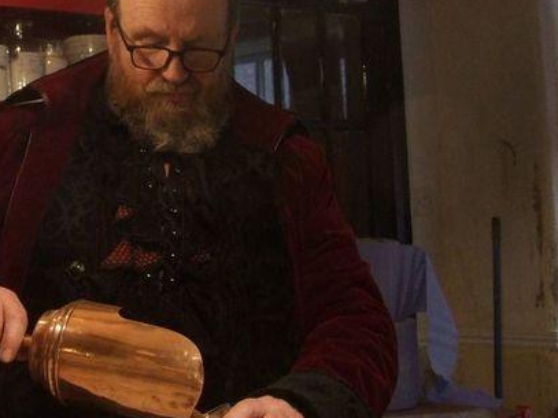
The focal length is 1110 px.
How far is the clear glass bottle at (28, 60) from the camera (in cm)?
251.2
